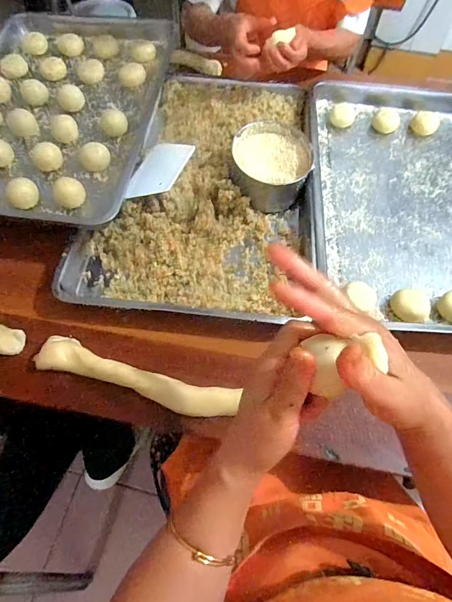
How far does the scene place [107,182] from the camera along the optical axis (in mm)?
636

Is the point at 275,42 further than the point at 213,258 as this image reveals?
Yes

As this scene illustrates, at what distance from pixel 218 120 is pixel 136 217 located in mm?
285

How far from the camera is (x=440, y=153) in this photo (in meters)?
0.782

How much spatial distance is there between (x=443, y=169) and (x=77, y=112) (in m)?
0.737

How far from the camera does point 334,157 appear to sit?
751mm

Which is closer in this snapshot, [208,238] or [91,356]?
[91,356]

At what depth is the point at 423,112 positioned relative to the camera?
2.673 feet

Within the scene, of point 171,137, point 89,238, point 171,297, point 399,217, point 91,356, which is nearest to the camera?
point 91,356

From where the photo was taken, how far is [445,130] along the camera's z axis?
0.822m

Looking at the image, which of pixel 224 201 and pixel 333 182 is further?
pixel 333 182

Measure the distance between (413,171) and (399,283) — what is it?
0.299m

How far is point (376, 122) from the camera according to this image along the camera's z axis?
0.802 m

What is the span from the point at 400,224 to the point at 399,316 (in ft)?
0.681

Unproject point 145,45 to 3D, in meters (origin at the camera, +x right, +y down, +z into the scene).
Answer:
(-0.172, -0.543, 0.792)

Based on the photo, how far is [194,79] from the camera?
810 mm

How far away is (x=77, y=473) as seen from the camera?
1015 mm

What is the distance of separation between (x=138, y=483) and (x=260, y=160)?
35.48 inches

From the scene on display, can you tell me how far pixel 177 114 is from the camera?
790mm

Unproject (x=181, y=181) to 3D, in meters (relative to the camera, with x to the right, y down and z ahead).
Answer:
(-0.075, -0.202, 0.625)

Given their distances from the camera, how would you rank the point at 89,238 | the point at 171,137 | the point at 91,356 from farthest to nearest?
the point at 171,137 → the point at 89,238 → the point at 91,356

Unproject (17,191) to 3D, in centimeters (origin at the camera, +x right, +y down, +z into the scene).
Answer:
(-33.3, -17.5, 59.0)

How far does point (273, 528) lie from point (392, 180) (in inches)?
25.59
